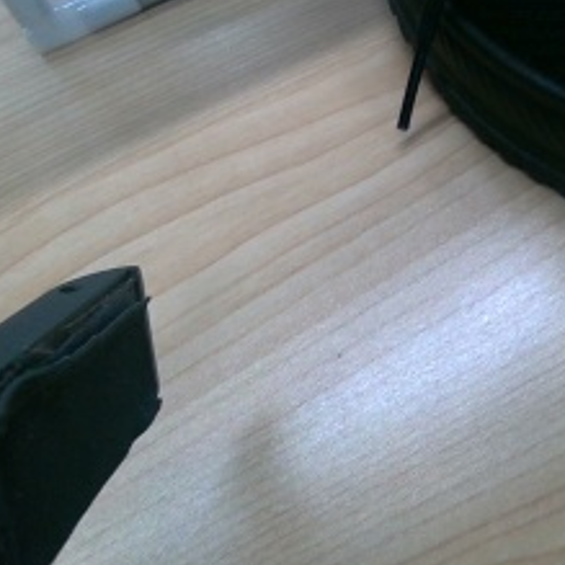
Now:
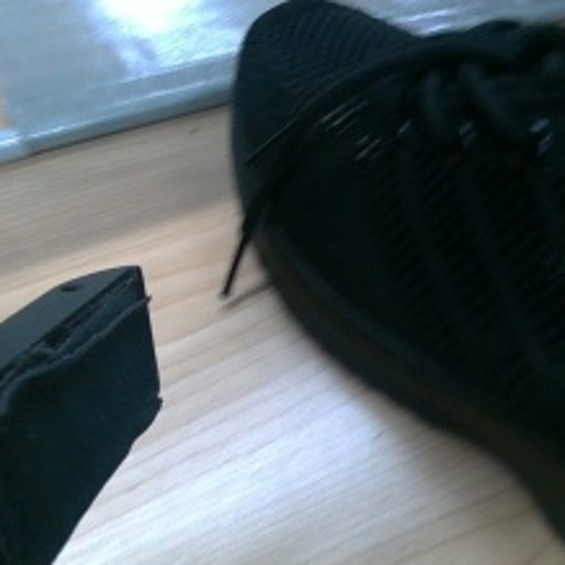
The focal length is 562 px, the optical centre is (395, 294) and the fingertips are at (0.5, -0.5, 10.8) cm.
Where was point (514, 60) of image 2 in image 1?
out of view
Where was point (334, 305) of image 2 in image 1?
[560, 106]
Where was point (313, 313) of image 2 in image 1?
[528, 129]
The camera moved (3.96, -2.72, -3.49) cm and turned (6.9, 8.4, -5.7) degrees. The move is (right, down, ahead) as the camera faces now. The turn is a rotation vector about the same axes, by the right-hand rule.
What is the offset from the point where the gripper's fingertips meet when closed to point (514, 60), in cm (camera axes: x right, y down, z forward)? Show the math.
In image 1: out of view, so can't triangulate
Depth: about 15.5 cm
Right of the camera = (x - centre x) * depth / focal length = (514 - 395) * 15.5 / 562 = 3.3 cm
Down from the camera = (y - centre y) * depth / focal length = (60 - 294) * 15.5 / 562 = -6.5 cm
Offset = (right, down, depth) - fingertips = (3.3, -6.5, 15.5) - (0.5, -0.5, 10.8) = (2.8, -6.0, 4.7) cm
Between the fingers? no
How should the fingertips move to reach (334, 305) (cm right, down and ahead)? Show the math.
In image 1: (560, 106)
Lens distortion: small
With the camera's turn undone = (560, 106) rotated by (-6.9, -8.4, 5.7) degrees = (483, 196)
Disparity in x = 483 - 334 = 149 px
Pixels from centre = 483 - 395 = 88 px
Depth = (focal length * move right - pixels from centre * move ahead) / disparity = (562 * 3.96 - 88 * (-3.49)) / 149 = (2225.52 - (-307.12)) / 149 = 2532.64 / 149 = 17.0 cm
Right of the camera = (x - centre x) * depth / focal length = (334 - 395) * 17.0 / 562 = -1.8 cm
Down from the camera = (y - centre y) * depth / focal length = (305 - 294) * 17.0 / 562 = 0.3 cm
Offset = (right, down, depth) - fingertips = (-1.8, 0.3, 17.0) - (0.5, -0.5, 10.8) = (-2.3, 0.8, 6.2) cm
Between the fingers? no
